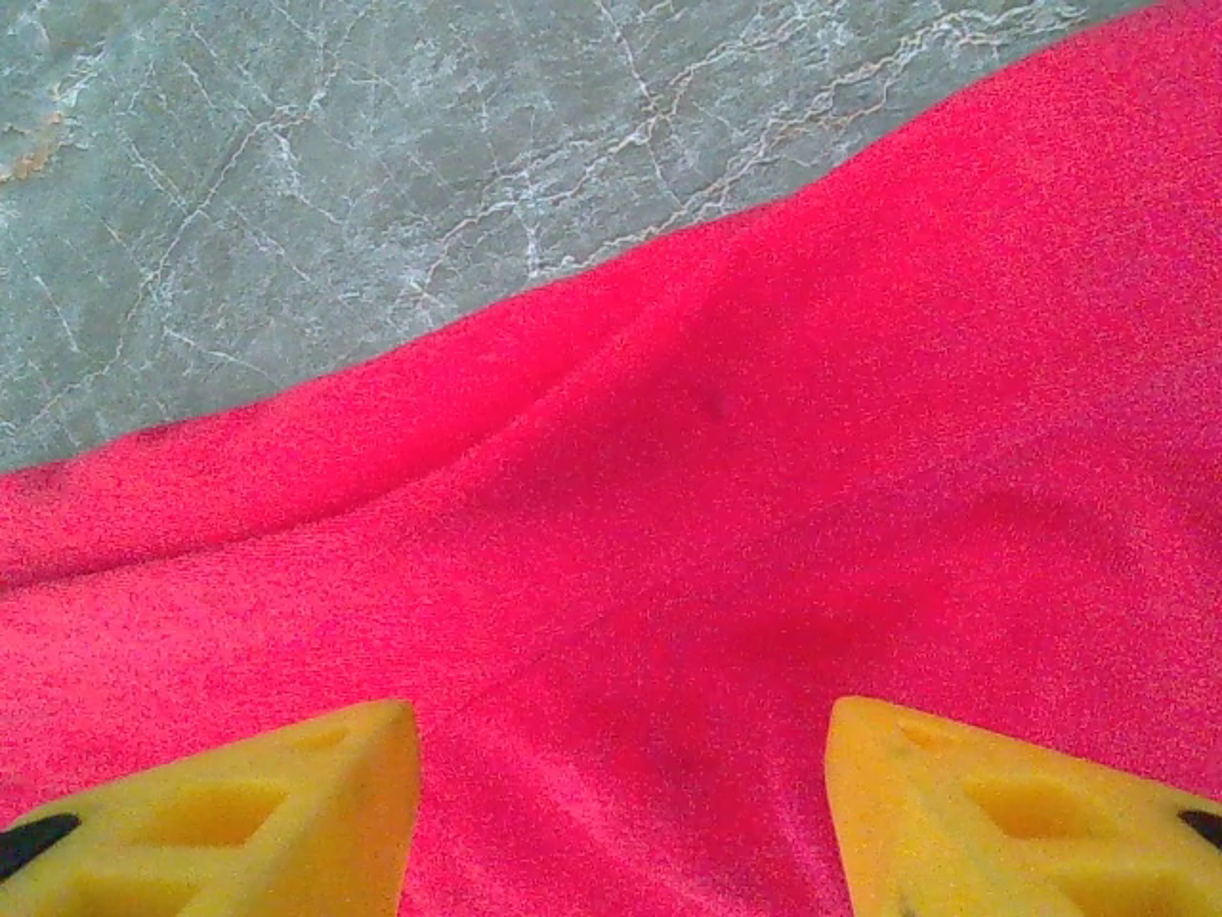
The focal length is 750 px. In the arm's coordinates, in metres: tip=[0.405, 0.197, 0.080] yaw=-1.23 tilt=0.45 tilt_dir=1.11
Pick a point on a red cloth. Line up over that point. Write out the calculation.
Red cloth: at (875, 434)
Where the gripper would land: (703, 608)
Gap right in the picture ≈ 0.029 m
Gap up in the picture ≈ 0.033 m
Picture right, in the arm's axes = (cos(yaw), sin(yaw)) = (cos(-1.23), sin(-1.23)) = (0.334, -0.942)
Picture up, in the arm's axes = (-sin(yaw), cos(yaw)) = (0.942, 0.334)
Move = gap right · picture right + gap up · picture up = 0.029 · (0.334, -0.942) + 0.033 · (0.942, 0.334) = (0.041, -0.016) m
Goal = tip + move = (0.405, 0.197) + (0.041, -0.016) = (0.446, 0.181) m
Distance to move = √(0.041² + (-0.016)²) = 0.044 m
Lined up before moving (within 0.02 m)? 0.044 ≥ 0.02, so no
